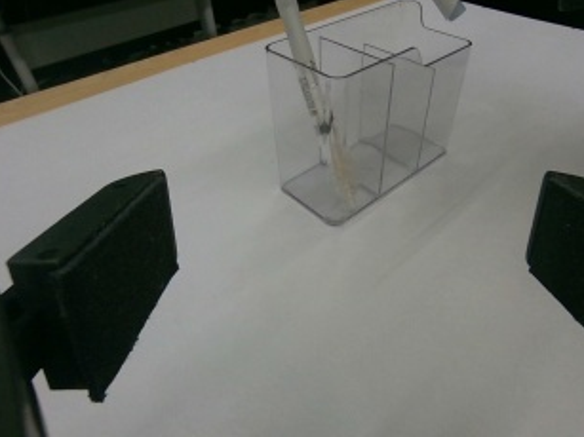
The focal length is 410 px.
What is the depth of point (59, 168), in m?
0.322
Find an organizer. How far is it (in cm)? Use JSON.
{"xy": [390, 69], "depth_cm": 22.0}
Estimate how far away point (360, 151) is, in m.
0.240
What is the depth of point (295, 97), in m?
0.229
